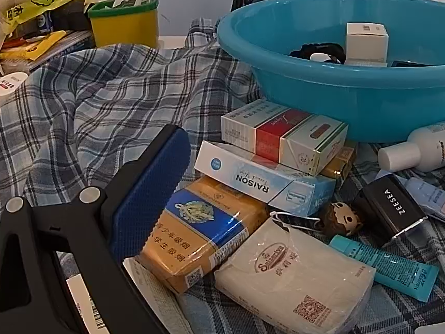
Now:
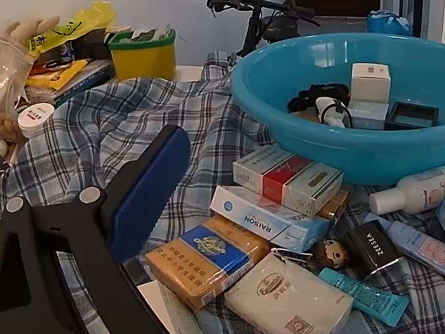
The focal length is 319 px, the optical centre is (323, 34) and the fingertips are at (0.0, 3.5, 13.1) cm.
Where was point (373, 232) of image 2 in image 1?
[391, 188]
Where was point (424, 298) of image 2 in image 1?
out of view
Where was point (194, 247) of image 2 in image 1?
[175, 214]
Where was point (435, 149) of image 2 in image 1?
out of view
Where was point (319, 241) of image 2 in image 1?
[326, 204]
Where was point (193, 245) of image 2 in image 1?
[174, 211]
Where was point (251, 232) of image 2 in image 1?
[244, 194]
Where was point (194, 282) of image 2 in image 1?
[175, 256]
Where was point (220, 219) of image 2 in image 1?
[207, 181]
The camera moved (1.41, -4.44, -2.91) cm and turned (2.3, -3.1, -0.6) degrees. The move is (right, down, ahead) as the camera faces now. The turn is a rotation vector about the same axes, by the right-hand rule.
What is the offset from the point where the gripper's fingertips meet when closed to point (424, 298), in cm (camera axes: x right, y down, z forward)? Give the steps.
Match in image 1: out of view, so can't triangulate
Depth: about 16.5 cm
Right of the camera: about 7.5 cm
Down from the camera: about 19.5 cm
Offset = (right, down, depth) - fingertips = (7.5, 19.5, 16.5) - (0.0, 3.5, 13.1) = (7.5, 16.0, 3.4) cm
Between the fingers? no
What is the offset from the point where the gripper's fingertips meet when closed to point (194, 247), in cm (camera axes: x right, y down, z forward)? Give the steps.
Match in image 1: (175, 214)
Lens distortion: too large to triangulate
Depth: about 18.0 cm
Right of the camera: about -9.4 cm
Down from the camera: about 15.5 cm
Offset = (right, down, depth) - fingertips = (-9.4, 15.5, 18.0) - (0.0, 3.5, 13.1) = (-9.4, 12.0, 4.9) cm
Between the fingers? no
